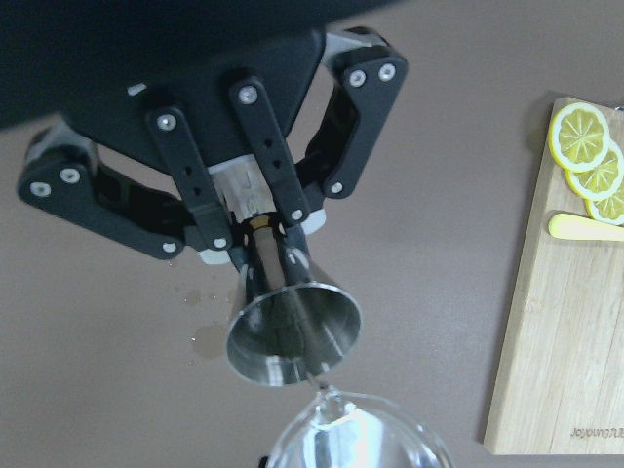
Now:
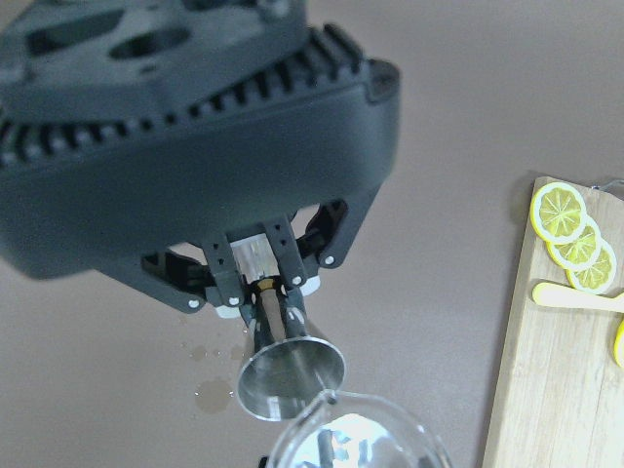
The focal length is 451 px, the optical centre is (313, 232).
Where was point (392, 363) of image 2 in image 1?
[398, 302]
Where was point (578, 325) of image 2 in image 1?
[595, 258]
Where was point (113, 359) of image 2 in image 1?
[101, 306]
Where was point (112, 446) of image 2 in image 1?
[108, 395]
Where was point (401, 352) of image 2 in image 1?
[408, 291]
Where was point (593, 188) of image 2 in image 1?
[617, 109]
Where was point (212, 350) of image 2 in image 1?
[207, 294]
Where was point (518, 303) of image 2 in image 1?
[532, 237]
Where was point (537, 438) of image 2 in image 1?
[549, 374]
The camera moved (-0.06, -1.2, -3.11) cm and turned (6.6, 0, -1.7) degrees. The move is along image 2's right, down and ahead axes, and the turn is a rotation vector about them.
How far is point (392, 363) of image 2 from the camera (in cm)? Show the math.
In image 1: (398, 302)
Lens distortion: small
Corrected for the turn = (398, 302) rotated by (-6.6, 0, 1.7) degrees = (397, 359)
Parallax in x = 397 - 392 = 5 px, too small to triangulate
Depth by eye ~ 41.3 cm
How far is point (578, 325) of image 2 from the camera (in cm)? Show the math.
In image 1: (595, 258)
Lens distortion: small
Corrected for the turn = (595, 258) rotated by (-6.6, 0, 1.7) degrees = (597, 319)
Parallax in x = 597 - 578 = 19 px
Pixels from centre = 597 - 313 = 284 px
Depth = (focal length * move right - pixels from centre * move ahead) / parallax = (451 * (-0.06) - 284 * (-3.11)) / 19 = (-27.06 - (-883.24)) / 19 = 856.18 / 19 = 45.1 cm
